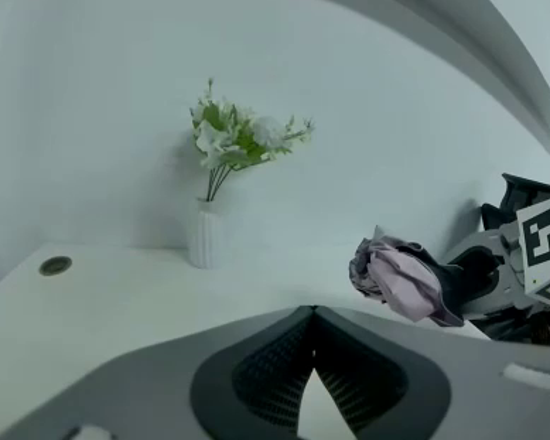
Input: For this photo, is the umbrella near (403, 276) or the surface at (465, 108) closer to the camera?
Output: The umbrella near (403, 276)
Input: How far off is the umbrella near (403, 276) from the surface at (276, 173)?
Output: Around 31.7 cm
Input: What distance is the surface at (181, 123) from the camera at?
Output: Around 36.4 cm
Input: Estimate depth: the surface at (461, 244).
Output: Around 23.1 cm
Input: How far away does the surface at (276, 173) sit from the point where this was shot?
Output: Around 43.3 cm
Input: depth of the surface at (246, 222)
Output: Around 45.9 cm
